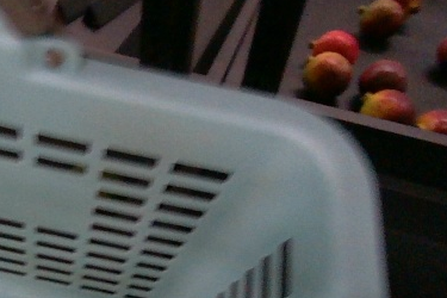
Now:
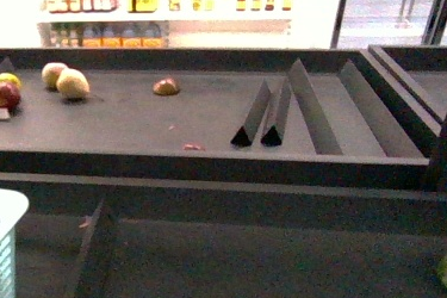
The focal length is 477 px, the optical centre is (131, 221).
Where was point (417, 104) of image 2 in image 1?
out of view
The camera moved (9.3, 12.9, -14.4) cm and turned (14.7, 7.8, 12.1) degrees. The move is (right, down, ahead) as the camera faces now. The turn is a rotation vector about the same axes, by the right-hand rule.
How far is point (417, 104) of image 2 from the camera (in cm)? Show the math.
In image 1: out of view, so can't triangulate
Depth ≈ 99.5 cm
